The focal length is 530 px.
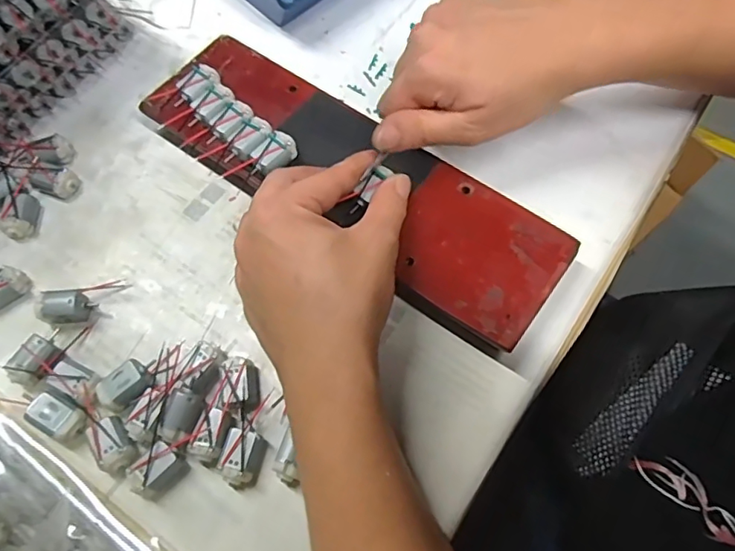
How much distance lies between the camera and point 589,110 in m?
0.38

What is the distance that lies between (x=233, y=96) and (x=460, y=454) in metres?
0.26

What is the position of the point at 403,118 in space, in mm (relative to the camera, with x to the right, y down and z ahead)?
(20, -89, 302)

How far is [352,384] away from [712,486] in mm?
220

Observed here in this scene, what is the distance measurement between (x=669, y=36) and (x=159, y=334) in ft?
1.12

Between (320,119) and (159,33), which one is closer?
(320,119)

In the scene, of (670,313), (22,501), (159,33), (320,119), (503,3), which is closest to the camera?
(22,501)

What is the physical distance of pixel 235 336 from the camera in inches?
12.87

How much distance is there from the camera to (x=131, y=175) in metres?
0.37

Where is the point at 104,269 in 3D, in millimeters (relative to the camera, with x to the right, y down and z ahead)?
(-169, -4, 343)

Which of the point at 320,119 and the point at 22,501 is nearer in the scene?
the point at 22,501

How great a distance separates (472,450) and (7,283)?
0.30 metres

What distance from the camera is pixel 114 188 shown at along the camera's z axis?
369 mm

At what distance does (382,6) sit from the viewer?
1.410ft

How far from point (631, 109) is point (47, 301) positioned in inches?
15.99

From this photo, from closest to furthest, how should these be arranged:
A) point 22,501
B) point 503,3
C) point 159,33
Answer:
point 22,501 < point 503,3 < point 159,33

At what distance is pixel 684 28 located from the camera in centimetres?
29.8

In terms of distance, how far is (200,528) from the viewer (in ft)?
0.92

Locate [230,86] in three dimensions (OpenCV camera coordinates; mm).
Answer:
(-94, -130, 367)

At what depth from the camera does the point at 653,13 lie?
29.7 cm

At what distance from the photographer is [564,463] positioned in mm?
377

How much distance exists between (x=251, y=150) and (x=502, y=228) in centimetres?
16.1

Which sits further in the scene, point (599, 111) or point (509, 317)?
point (599, 111)
